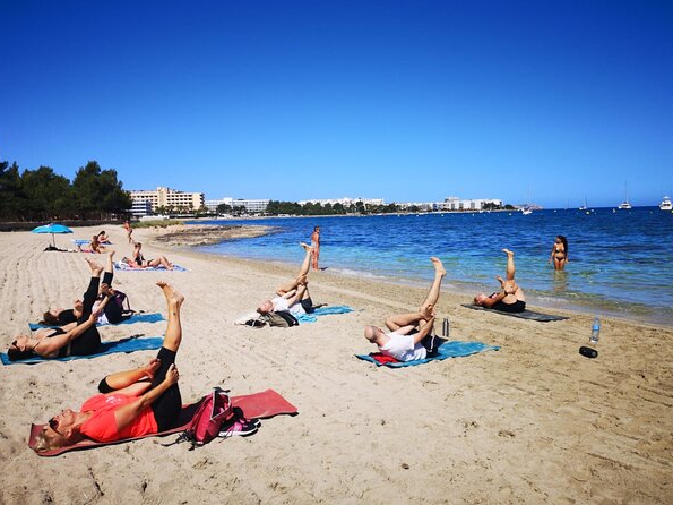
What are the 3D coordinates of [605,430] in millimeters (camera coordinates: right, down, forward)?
(2549, 1688, 4182)

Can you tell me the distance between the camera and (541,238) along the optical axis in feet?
120

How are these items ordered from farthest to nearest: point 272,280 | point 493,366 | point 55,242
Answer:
point 55,242, point 272,280, point 493,366

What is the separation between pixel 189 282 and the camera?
1346 centimetres

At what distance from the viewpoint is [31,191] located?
47.9 meters

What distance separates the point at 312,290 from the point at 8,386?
831 cm

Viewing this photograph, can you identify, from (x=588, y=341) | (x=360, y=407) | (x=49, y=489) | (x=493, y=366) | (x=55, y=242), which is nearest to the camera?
(x=49, y=489)

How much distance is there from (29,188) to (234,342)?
55.0 meters

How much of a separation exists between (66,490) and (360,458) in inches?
89.3

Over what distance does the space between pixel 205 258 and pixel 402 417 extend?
66.3ft

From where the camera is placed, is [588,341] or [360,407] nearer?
[360,407]

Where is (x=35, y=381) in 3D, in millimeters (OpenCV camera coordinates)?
(-3624, 1547, 5303)

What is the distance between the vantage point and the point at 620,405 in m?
4.72

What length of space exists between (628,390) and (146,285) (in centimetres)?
1155

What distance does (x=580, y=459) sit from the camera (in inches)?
146

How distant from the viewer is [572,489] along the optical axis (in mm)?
3319

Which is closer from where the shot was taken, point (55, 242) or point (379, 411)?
point (379, 411)

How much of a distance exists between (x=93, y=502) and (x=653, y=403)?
542cm

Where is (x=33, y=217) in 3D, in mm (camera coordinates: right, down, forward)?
(-31809, -3610, 46200)

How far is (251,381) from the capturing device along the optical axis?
5513 mm

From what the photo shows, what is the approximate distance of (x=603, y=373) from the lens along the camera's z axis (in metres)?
5.72

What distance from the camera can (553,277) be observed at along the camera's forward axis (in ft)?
47.6

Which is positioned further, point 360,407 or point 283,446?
point 360,407
